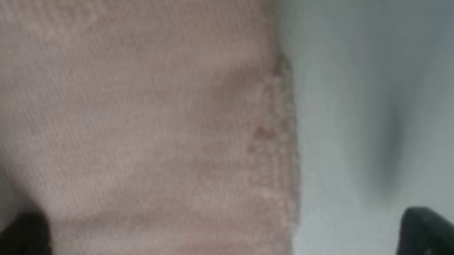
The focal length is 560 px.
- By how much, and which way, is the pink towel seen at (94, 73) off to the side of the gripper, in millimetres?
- Left by 24 millimetres.
